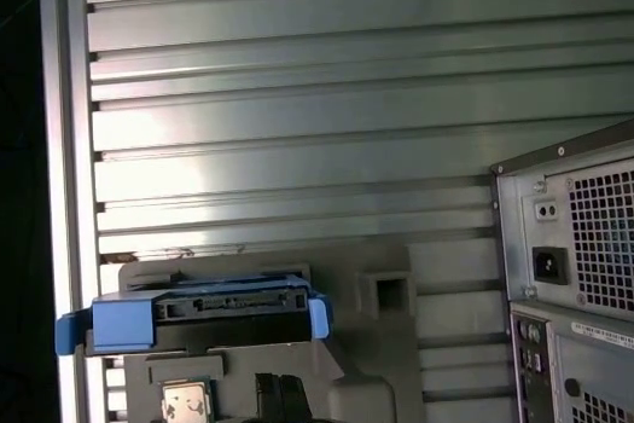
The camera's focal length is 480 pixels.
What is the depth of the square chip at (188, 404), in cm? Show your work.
Real size ≈ 3.4 cm
Edges: (162, 404), (210, 404)
Apparent size = 210 - 162 = 48 px
Distance = focal length × real size / apparent size = 480 × 3.4 / 48 = 34.0 cm
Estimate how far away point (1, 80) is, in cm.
121.9
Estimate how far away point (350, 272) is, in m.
0.356
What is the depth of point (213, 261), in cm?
36.1
